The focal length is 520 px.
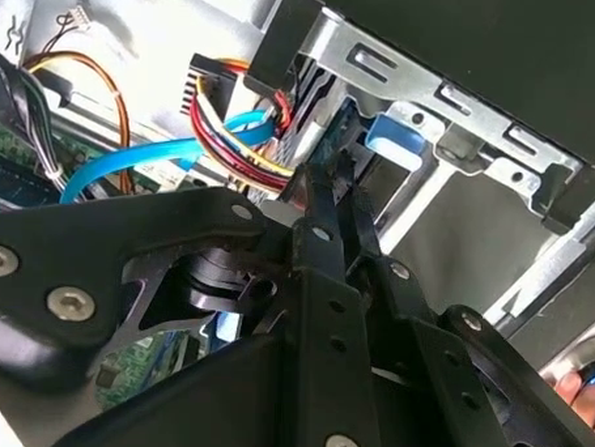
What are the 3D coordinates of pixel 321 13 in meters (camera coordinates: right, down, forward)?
(0.005, -0.049, 0.121)

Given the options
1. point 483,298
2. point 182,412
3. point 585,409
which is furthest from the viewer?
point 585,409

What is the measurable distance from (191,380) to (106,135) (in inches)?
10.61

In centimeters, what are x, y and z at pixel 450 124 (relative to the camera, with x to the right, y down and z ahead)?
(4.4, -2.9, 15.2)

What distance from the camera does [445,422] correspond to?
0.078m

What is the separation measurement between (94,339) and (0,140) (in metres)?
0.287

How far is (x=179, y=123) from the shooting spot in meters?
0.311

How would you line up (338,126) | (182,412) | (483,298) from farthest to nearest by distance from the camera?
(483,298)
(338,126)
(182,412)

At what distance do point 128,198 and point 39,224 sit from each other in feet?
0.065

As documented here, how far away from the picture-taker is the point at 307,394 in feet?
0.227

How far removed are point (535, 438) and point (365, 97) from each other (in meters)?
0.098

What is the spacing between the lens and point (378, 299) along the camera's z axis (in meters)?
0.119

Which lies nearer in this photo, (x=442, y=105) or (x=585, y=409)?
(x=442, y=105)

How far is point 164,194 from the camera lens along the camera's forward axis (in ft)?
0.338

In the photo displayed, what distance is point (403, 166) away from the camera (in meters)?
0.149

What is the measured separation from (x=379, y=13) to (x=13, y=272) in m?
0.091

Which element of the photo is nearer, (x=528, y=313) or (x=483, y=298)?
(x=528, y=313)

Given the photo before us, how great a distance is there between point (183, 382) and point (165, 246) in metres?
0.029

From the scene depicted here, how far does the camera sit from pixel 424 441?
8.0 cm

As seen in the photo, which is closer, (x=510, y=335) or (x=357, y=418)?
(x=357, y=418)

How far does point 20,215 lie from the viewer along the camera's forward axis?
79mm

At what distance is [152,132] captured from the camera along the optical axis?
1.030ft

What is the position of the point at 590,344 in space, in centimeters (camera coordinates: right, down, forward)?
(22.6, 9.3, 39.7)
